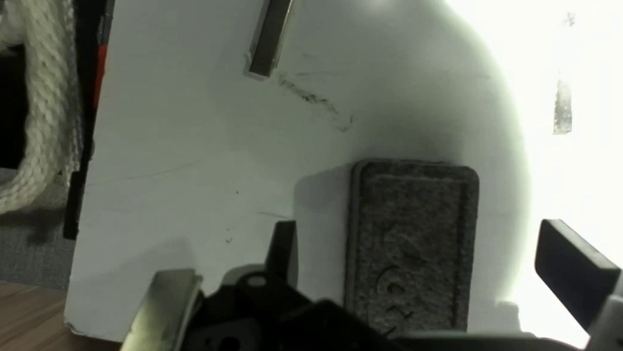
In the comparison between the dark-grey eraser-like block at pixel (412,214) and the surface at (88,108), the closer to the camera is the dark-grey eraser-like block at pixel (412,214).
For the surface at (367,211) versus the surface at (64,284), the deeper object is the surface at (64,284).
The depth at the surface at (338,64) is 21.1cm.
From the viewpoint of this photo, the surface at (175,162) is 21.5cm away.
The surface at (162,42) lies at roughly 21.6cm from the camera.
